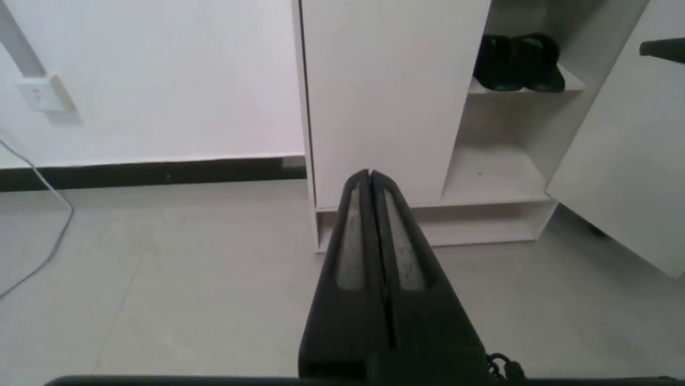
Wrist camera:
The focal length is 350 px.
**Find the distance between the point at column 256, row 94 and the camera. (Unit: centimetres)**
83.8

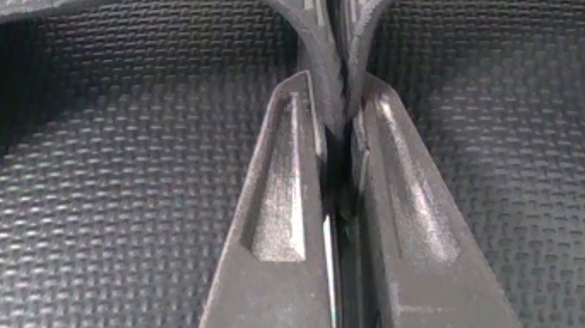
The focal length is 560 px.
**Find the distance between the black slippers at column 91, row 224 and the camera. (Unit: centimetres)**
12.4

